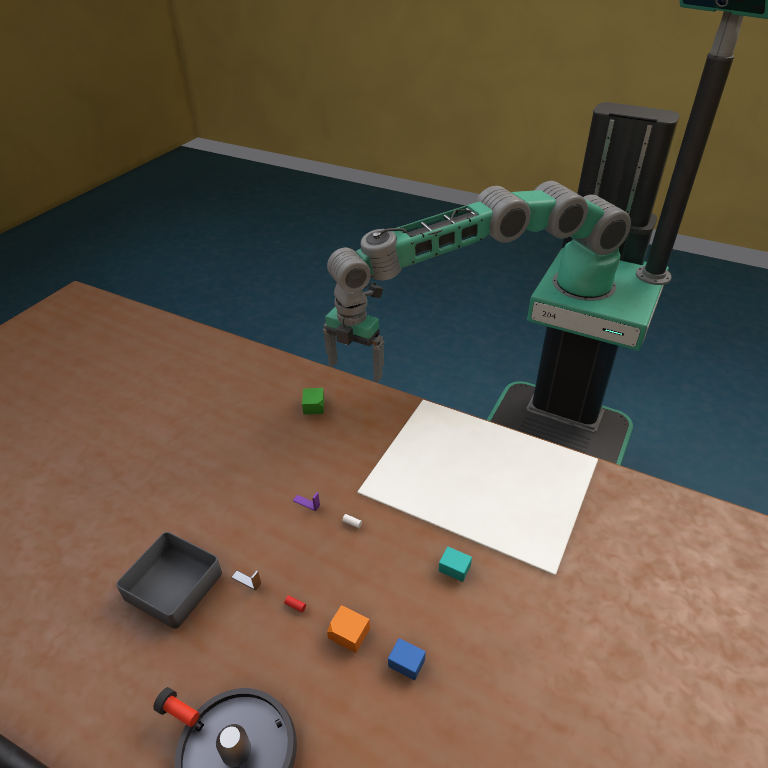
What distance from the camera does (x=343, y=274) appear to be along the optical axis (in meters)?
1.25

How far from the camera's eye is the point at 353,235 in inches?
148.87

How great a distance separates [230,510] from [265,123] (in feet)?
13.42

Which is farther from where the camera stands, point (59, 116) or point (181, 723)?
point (59, 116)

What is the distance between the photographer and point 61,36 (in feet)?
12.58

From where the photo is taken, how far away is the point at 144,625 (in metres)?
1.09

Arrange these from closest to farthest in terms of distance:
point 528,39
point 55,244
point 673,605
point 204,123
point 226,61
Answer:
point 673,605
point 528,39
point 55,244
point 226,61
point 204,123

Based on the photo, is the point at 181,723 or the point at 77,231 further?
the point at 77,231

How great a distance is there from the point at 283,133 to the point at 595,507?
4157 millimetres

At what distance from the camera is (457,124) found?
397.9 centimetres

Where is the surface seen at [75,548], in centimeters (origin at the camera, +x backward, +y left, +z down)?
(-121.2, 59.6, 31.8)

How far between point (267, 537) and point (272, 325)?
1.99 meters

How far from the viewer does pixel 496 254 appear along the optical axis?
358.4 centimetres

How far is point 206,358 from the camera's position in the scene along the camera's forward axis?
1.65 metres

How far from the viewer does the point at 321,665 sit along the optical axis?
1.03 m

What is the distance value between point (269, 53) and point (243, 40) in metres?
0.22

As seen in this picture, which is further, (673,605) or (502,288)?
(502,288)

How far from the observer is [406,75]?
3948mm

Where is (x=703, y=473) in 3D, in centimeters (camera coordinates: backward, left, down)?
(-234.0, -119.1, 33.4)

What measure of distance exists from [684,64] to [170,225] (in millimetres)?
3029

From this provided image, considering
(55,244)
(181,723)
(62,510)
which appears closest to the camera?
(181,723)

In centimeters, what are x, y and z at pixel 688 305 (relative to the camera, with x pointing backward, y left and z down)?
(-317.0, -153.8, -39.7)

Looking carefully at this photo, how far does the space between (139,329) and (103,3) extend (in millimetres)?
3394
